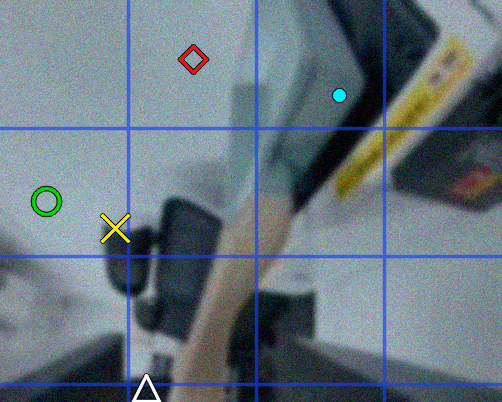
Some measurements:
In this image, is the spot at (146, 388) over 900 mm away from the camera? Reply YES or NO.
YES
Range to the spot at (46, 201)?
Close to 1178 mm.
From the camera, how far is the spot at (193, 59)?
About 566 mm from the camera.
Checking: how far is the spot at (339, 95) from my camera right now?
About 119 mm.
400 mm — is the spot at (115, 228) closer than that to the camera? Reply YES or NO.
NO
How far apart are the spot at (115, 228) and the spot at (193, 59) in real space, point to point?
The distance is about 596 mm.
